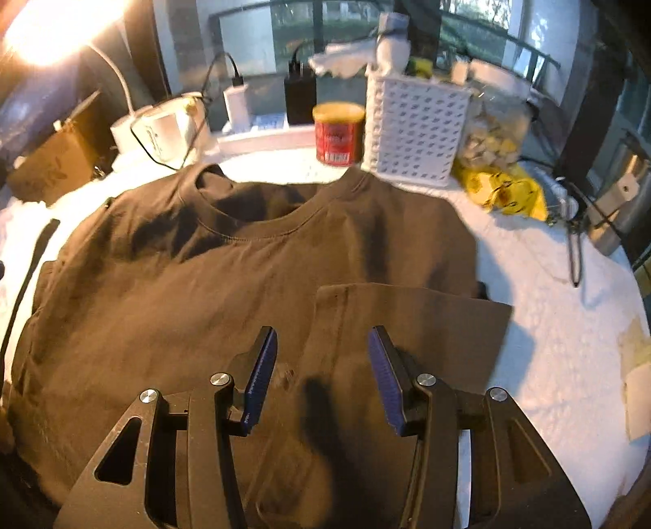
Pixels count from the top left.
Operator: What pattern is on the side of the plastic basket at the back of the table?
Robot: Rows of small holes
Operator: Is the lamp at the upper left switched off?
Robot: No, it's lit.
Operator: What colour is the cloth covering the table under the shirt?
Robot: White
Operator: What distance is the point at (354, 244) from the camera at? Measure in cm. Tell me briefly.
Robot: 18.0 cm, roughly.
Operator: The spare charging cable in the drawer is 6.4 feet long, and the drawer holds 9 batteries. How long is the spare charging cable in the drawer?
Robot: 6.4 feet
